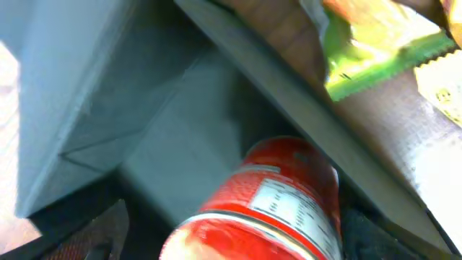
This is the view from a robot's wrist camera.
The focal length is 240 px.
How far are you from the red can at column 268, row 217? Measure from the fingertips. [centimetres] The red can at column 268, row 217 is 2.3 centimetres away.
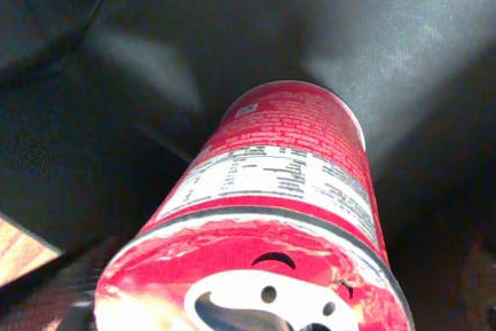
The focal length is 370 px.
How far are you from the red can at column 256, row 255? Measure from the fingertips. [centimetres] The red can at column 256, row 255 is 2.9 centimetres away.
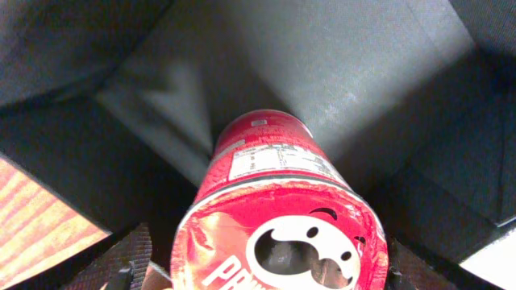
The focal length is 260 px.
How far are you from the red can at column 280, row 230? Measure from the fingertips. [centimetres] The red can at column 280, row 230 is 2.7 centimetres away.
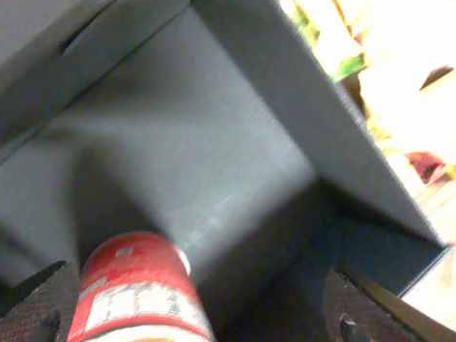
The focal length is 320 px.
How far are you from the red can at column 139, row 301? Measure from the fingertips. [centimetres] The red can at column 139, row 301 is 3.4 centimetres away.
